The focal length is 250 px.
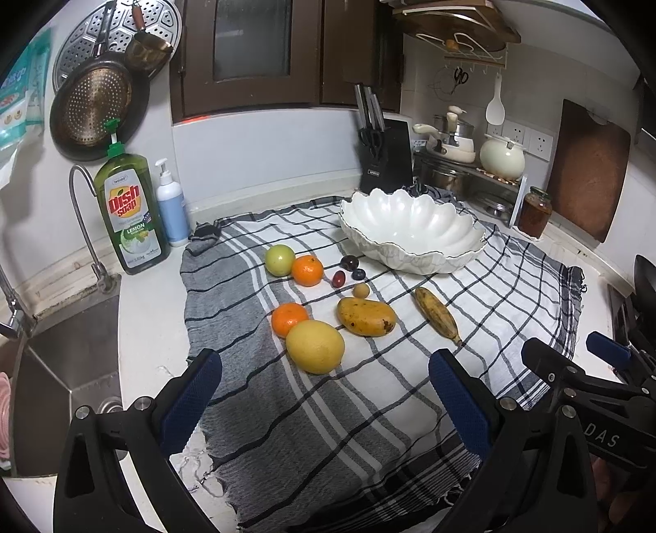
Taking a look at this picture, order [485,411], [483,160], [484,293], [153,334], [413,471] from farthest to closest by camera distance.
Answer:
[483,160] > [484,293] > [153,334] > [413,471] > [485,411]

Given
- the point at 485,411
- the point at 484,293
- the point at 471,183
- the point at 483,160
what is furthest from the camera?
the point at 471,183

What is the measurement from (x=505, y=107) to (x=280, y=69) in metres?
0.74

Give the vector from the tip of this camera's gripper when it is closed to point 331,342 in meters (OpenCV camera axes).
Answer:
(0.006, 0.028, 0.113)

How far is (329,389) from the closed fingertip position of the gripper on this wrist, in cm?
14.1

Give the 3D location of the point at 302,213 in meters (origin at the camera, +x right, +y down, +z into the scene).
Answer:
(-0.053, -0.155, 0.583)

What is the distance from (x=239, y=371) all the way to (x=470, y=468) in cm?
32.6

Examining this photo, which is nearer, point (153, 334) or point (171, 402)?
point (171, 402)

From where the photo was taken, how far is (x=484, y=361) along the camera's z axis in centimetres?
27.0

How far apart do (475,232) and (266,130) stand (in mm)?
513

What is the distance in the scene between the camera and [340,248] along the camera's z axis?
0.47m

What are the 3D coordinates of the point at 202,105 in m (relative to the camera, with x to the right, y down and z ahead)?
(-0.283, -0.398, 0.429)

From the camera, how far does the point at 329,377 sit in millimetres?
256

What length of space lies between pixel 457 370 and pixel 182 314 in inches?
13.99

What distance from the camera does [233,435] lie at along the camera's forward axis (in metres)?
0.20

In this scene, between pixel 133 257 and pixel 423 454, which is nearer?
pixel 423 454

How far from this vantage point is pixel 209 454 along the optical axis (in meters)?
0.18

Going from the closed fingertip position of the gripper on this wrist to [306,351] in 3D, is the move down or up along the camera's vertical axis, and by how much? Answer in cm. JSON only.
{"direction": "down", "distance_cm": 3.6}

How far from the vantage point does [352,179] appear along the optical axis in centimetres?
72.6

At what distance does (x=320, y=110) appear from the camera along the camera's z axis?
0.56 m

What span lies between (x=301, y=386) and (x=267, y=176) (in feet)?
1.69

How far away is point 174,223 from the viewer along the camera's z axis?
17.23 inches

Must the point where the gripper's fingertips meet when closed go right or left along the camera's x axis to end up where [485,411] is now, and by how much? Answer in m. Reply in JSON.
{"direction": "right", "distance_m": 0.051}

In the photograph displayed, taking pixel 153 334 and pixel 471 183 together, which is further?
pixel 471 183

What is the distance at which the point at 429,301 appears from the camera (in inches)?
12.70

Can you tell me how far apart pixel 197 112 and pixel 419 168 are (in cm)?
69.7

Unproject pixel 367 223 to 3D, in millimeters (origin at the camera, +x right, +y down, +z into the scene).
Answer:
(88, -116, 517)
